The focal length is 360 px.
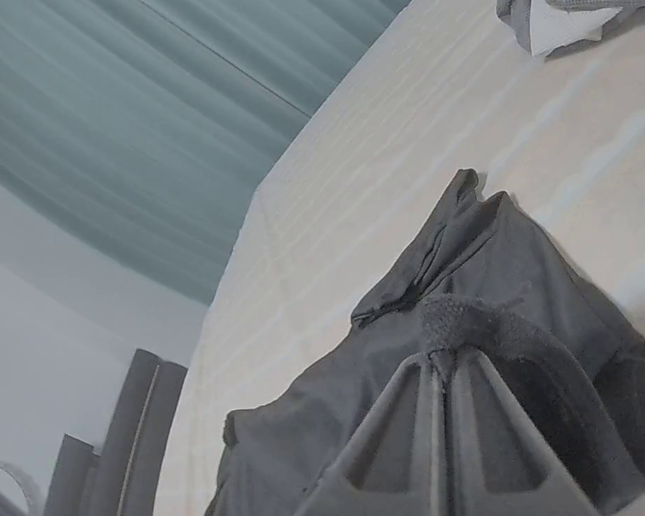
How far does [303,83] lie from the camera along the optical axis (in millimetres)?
1426

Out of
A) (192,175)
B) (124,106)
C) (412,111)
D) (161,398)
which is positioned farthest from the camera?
(161,398)

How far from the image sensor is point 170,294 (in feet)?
8.295

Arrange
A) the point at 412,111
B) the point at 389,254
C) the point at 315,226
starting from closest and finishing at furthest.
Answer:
the point at 389,254 → the point at 412,111 → the point at 315,226

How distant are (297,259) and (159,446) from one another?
195.2 centimetres

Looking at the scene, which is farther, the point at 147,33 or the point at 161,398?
the point at 161,398

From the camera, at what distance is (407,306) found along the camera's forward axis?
0.277 m

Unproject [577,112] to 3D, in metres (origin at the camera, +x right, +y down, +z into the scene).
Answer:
(0.173, -0.095, 0.191)

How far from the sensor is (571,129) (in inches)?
7.56

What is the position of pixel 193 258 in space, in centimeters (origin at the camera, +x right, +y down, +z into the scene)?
(-79.5, 1.9, 229.1)

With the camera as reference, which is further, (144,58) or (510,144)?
(144,58)

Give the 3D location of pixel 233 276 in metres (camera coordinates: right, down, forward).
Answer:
(-0.244, 0.055, 1.036)

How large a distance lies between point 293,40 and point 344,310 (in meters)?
1.297

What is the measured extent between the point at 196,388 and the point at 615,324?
0.872 metres

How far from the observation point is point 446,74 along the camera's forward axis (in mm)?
409

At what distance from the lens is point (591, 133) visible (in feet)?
0.576

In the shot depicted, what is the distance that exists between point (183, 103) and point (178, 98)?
0.031m

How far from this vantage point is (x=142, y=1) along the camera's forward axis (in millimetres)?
1243

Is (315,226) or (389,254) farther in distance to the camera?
(315,226)

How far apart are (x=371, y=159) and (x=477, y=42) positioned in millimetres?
222

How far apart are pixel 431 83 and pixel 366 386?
0.389 metres

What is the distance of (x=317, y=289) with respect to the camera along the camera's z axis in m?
0.465

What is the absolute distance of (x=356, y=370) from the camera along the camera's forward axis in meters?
0.298
